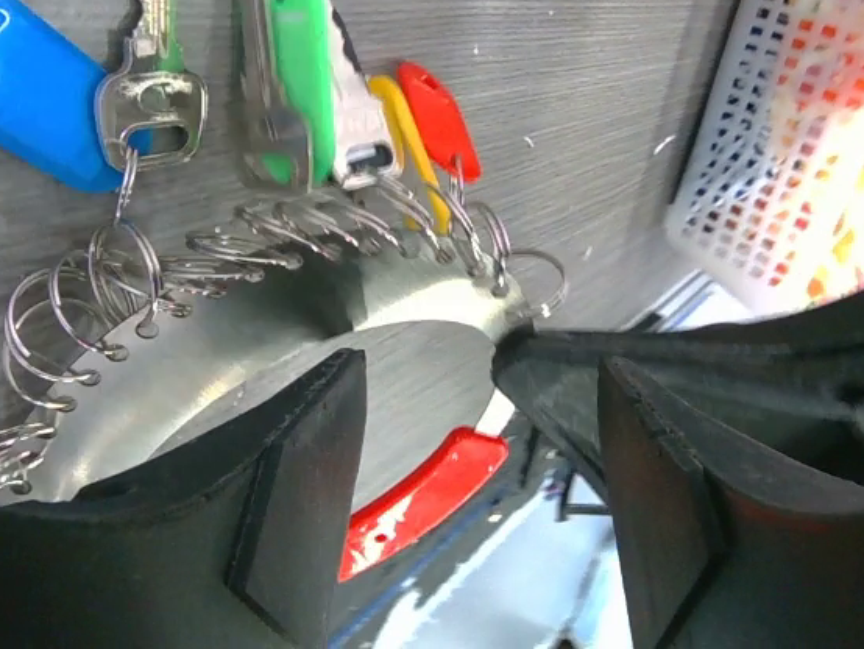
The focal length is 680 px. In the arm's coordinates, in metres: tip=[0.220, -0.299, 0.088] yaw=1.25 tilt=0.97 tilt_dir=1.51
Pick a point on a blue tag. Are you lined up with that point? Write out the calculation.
Blue tag: pixel (0, 72)
Where the gripper would land if it went straight down: (264, 251)
Gap right in the picture ~ -0.044 m
Gap up in the picture ~ 0.065 m
Picture right, in the arm's axes = (cos(yaw), sin(yaw)) = (cos(1.25), sin(1.25)) = (0.315, 0.949)
Picture up, in the arm's axes = (-sin(yaw), cos(yaw)) = (-0.949, 0.315)
Move = gap right * picture right + gap up * picture up = -0.044 * (0.315, 0.949) + 0.065 * (-0.949, 0.315) = (-0.076, -0.021) m
Goal = tip + move = (0.220, -0.299) + (-0.076, -0.021) = (0.144, -0.320) m
Length of the move = sqrt((-0.076)**2 + (-0.021)**2) = 0.079 m
Lined up (within 0.02 m)? 0.079 >= 0.02, so no
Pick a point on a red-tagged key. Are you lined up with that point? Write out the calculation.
Red-tagged key: pixel (463, 462)
Where the gripper would land if it went straight down: (264, 251)
Gap right in the picture ~ -0.002 m
Gap up in the picture ~ -0.039 m
Picture right, in the arm's axes = (cos(yaw), sin(yaw)) = (cos(1.25), sin(1.25)) = (0.315, 0.949)
Picture up, in the arm's axes = (-sin(yaw), cos(yaw)) = (-0.949, 0.315)
Move = gap right * picture right + gap up * picture up = -0.002 * (0.315, 0.949) + (-0.039) * (-0.949, 0.315) = (0.036, -0.014) m
Goal = tip + move = (0.220, -0.299) + (0.036, -0.014) = (0.256, -0.313) m
Length of the move = sqrt(0.036**2 + (-0.014)**2) = 0.039 m
Lined up (within 0.02 m)? 0.039 >= 0.02, so no
